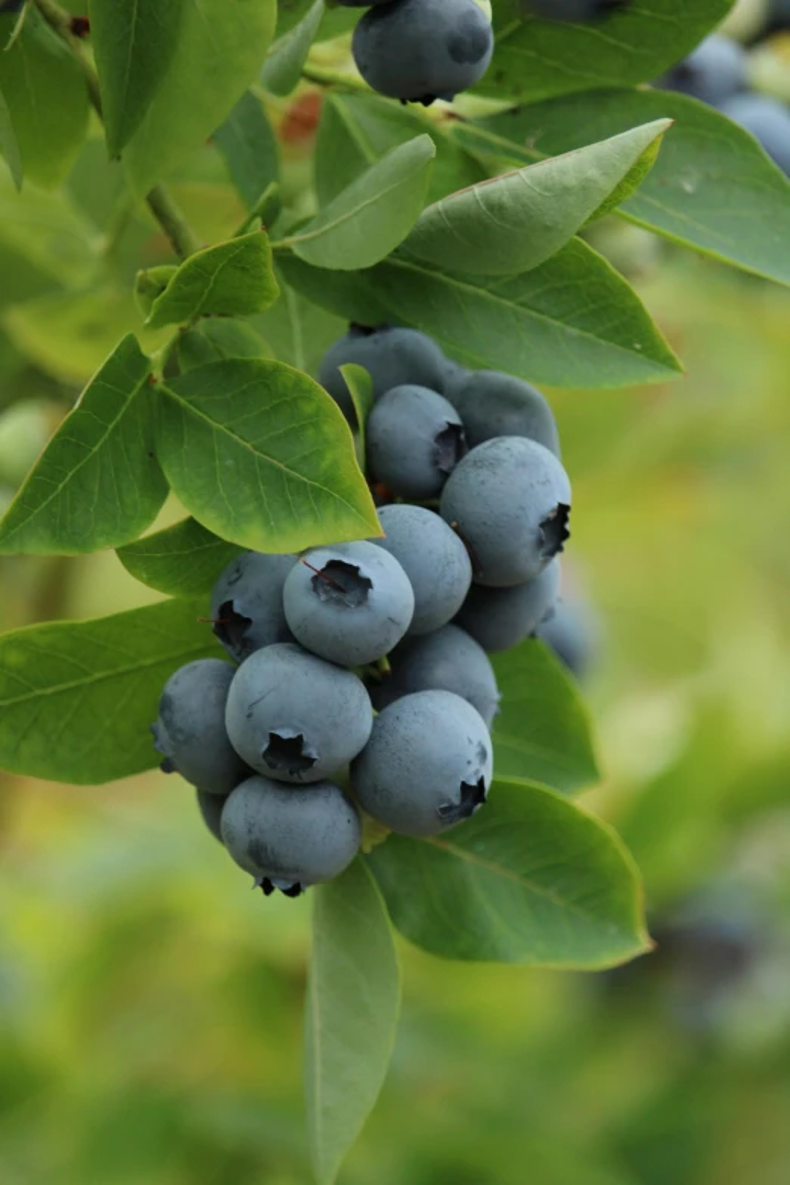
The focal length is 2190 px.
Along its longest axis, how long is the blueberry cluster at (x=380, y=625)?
5.9 centimeters.

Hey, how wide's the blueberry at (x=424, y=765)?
1.5 centimeters.

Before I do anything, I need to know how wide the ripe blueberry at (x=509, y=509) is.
1.6 centimeters.

